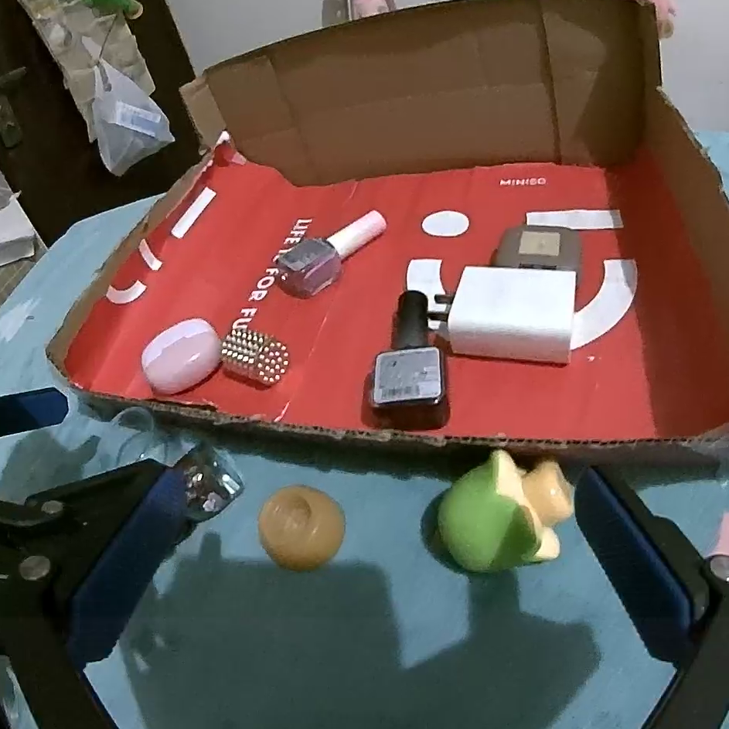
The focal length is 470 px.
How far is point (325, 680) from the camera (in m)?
0.14
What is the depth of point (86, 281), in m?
0.43
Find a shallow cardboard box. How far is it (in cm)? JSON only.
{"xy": [550, 76], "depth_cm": 28.6}
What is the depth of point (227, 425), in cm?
19.7
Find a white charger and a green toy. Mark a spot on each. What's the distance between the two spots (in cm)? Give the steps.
White charger: at (507, 313), depth ≈ 21.1 cm
Green toy: at (499, 516), depth ≈ 14.1 cm
Gap in the image plane ≈ 7.1 cm
Depth gap = 21.1 - 14.1 = 7.0 cm
Distance = sqrt(gap in the image plane^2 + depth gap^2) = sqrt(7.1^2 + 7.0^2) = 10.0 cm
